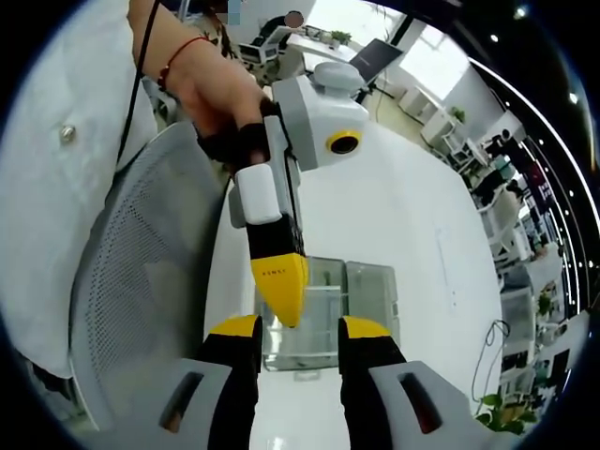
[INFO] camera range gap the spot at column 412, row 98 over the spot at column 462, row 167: 28 inches
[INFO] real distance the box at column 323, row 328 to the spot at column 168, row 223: 11 inches
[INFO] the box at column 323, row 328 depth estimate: 11 inches
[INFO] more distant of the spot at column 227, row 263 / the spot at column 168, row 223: The spot at column 227, row 263
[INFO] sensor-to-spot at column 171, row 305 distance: 8 inches
